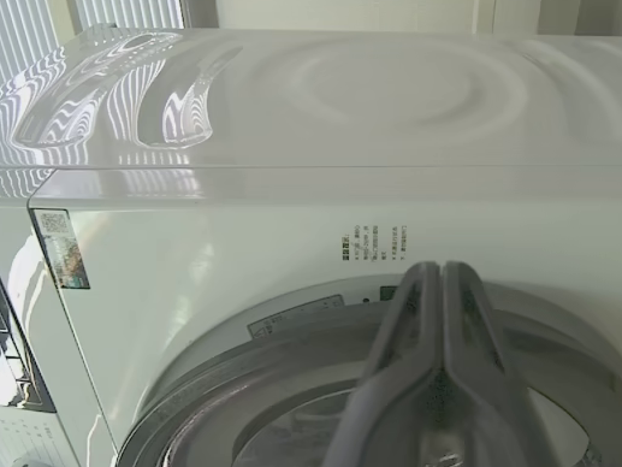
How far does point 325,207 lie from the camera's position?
0.403 metres

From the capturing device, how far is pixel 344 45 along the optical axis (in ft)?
2.273

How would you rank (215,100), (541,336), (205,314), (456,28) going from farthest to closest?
(456,28) > (215,100) > (205,314) > (541,336)

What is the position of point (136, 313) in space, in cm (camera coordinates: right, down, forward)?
(-12.5, 5.8, 45.9)

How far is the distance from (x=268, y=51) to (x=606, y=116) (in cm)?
37.9

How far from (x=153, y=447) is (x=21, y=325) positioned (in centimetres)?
13.2

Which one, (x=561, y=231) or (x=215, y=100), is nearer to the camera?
(x=561, y=231)

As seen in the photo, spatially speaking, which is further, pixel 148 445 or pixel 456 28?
pixel 456 28

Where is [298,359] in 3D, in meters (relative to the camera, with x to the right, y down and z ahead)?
(-0.009, 0.086, 0.416)

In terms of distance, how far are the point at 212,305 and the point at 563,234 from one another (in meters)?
0.260

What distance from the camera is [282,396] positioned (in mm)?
460

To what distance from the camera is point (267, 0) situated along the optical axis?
1.314 meters

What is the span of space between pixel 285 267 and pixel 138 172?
123mm

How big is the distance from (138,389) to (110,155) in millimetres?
185

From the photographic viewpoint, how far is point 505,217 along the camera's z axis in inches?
15.61

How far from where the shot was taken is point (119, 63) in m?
0.656

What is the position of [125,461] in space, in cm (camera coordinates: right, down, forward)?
(-14.0, 17.5, 48.5)

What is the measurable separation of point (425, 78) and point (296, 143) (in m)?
0.202

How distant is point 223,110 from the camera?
53.8 centimetres

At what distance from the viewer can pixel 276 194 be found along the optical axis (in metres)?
0.414

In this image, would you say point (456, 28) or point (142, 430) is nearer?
point (142, 430)

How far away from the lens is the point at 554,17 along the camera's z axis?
1.176 m

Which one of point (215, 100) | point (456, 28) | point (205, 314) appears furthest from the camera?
point (456, 28)
